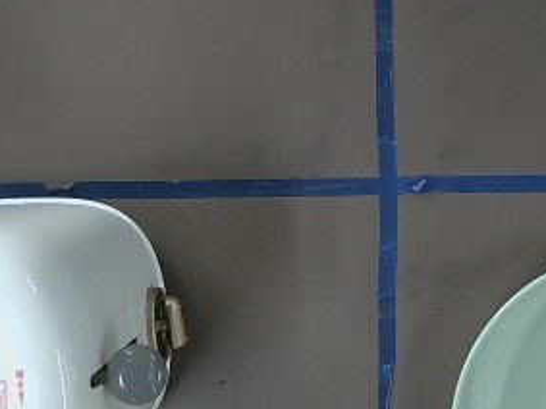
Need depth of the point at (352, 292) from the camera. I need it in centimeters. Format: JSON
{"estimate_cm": 50.8}

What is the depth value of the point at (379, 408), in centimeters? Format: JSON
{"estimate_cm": 51.3}

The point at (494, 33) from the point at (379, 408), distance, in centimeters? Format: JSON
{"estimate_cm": 22.3}

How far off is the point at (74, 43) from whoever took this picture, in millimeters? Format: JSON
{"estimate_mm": 509}

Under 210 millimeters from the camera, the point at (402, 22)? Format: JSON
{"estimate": false}

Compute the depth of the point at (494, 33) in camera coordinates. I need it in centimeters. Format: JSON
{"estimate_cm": 48.9}

